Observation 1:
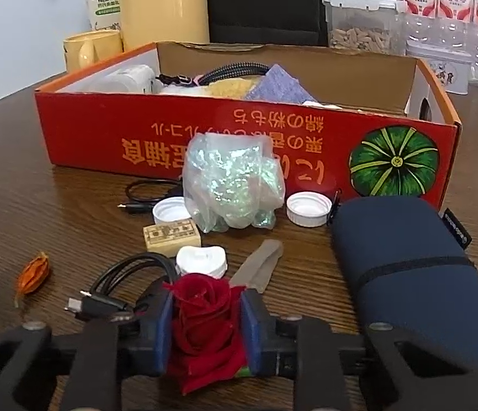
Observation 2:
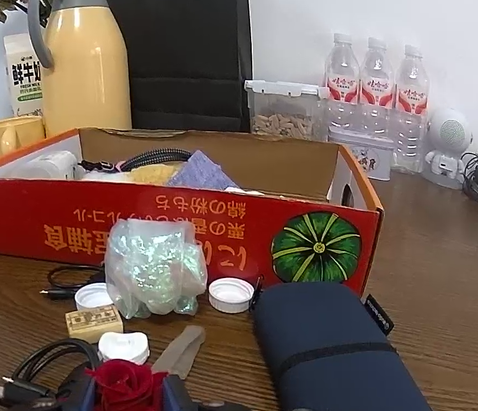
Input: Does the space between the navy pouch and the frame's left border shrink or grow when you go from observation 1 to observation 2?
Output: shrink
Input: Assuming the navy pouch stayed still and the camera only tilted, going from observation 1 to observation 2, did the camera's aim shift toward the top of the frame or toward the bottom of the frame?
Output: toward the top of the frame
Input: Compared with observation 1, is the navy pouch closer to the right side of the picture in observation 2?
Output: no
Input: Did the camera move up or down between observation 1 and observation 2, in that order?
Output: up
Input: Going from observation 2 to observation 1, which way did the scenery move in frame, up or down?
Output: up
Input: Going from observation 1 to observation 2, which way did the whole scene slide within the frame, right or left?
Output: left
